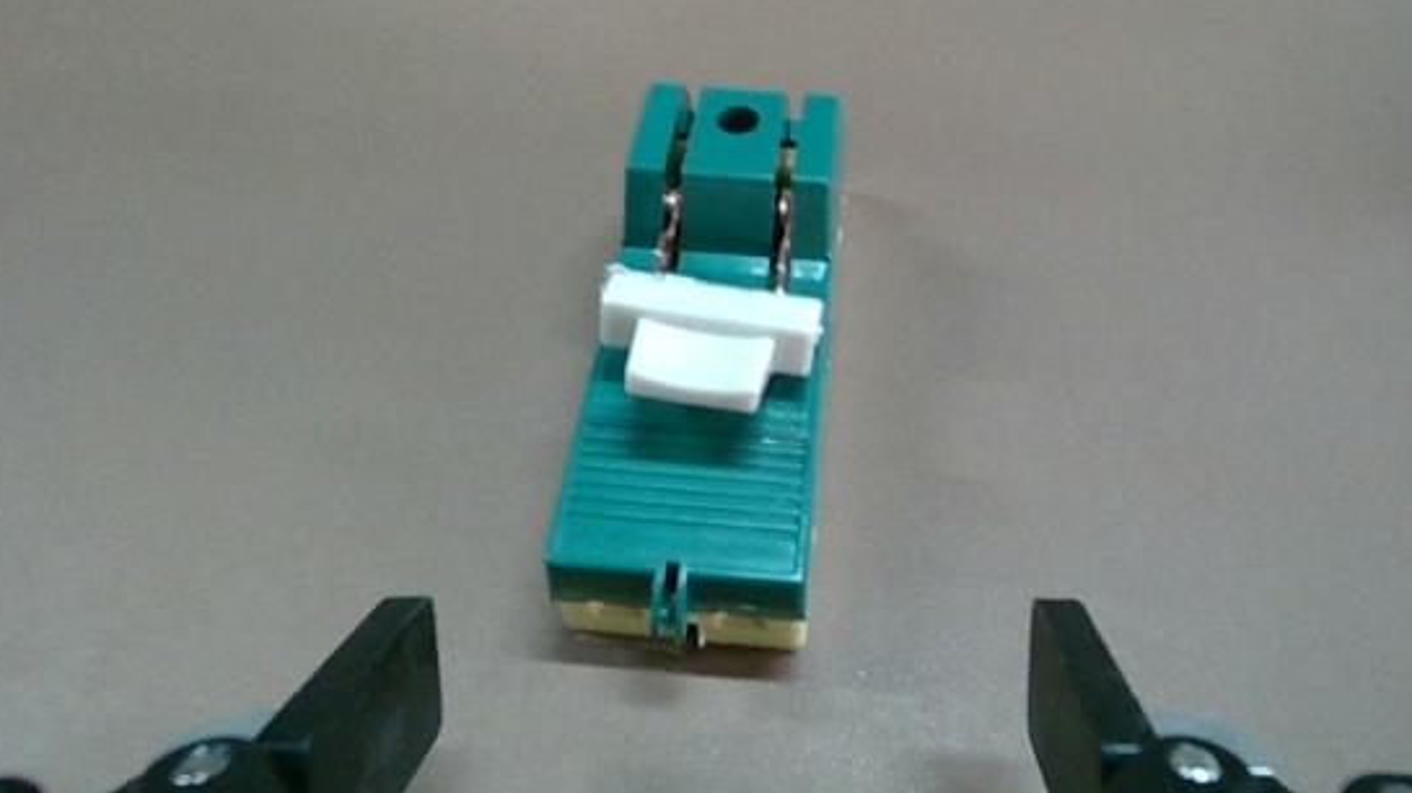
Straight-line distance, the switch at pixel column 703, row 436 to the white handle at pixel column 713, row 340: 1.8 centimetres.
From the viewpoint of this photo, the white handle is 17.0 centimetres away.
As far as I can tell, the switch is 17.4 centimetres from the camera.
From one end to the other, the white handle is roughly 3.7 centimetres.
